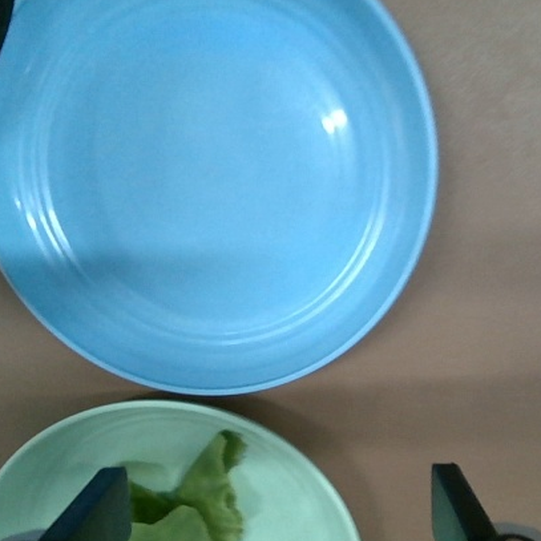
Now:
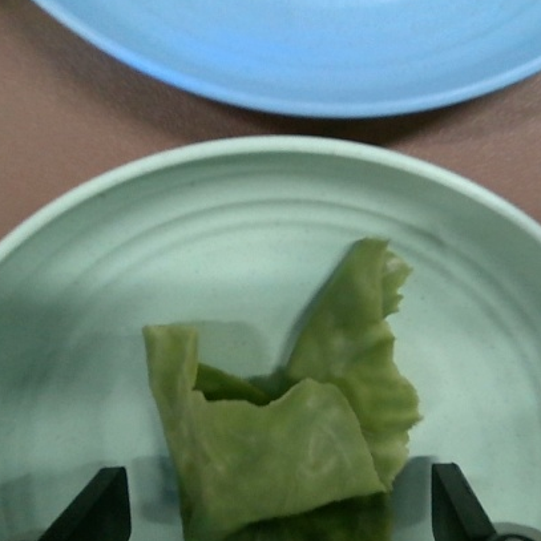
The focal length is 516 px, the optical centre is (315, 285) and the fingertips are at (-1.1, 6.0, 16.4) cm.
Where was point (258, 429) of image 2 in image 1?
[151, 533]
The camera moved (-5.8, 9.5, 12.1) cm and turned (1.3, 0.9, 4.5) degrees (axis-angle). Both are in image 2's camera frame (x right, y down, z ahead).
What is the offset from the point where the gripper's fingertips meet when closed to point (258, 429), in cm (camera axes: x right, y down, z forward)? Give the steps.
In image 1: (151, 533)
Lens distortion: small
Without the rotation = (151, 533) rotated by (-1.3, -0.9, -4.5) degrees = (161, 562)
Parallax in y = 562 - 429 = 133 px
Pixels from centre = 562 - 285 = 277 px
Depth = (focal length × move down - pixels from centre × move ahead) / parallax = (516 × 9.5 - 277 × 12.1) / 133 = (4902 - 3351.7) / 133 = 1550.3 / 133 = 11.7 cm
Right of the camera = (x - centre x) × depth / focal length = (258 - 315) × 11.7 / 516 = -1.3 cm
Down from the camera = (y - centre y) × depth / focal length = (429 - 285) × 11.7 / 516 = 3.3 cm
Offset = (right, down, depth) - fingertips = (-1.3, 3.3, 11.7) - (-1.1, 6.0, 16.4) = (-0.2, -2.7, -4.7) cm
Between the fingers? no
